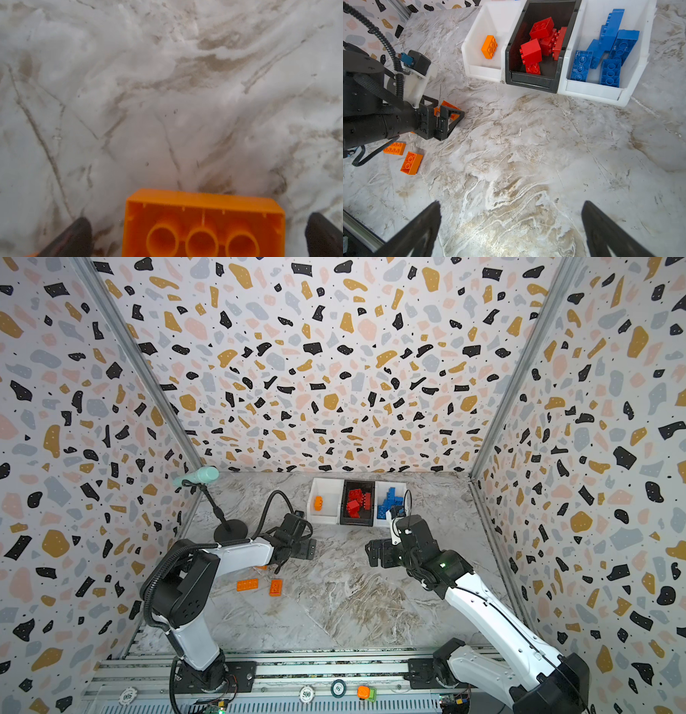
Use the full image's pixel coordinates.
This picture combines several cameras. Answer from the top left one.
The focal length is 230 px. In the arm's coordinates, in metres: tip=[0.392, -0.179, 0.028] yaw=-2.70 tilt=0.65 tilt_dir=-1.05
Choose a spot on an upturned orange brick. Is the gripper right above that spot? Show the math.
Upturned orange brick: at (204, 246)
Going straight down, the gripper lands at: (195, 233)
Gap right in the image ~ 0.003 m
Gap up in the image ~ -0.005 m
Image right, in the arm's axes = (cos(yaw), sin(yaw)) = (cos(-2.70), sin(-2.70)) = (-0.904, -0.427)
Image up, in the arm's axes = (-sin(yaw), cos(yaw)) = (0.427, -0.904)
Move = gap right * image right + gap up * image up = 0.003 * (-0.904, -0.427) + (-0.005) * (0.427, -0.904) = (-0.005, 0.003) m
New position = tip + move = (0.392, -0.179) + (-0.005, 0.003) = (0.387, -0.176) m
Distance to move = sqrt((-0.005)**2 + 0.003**2) = 0.006 m
Lined up (within 0.02 m)? 0.006 < 0.02, so yes
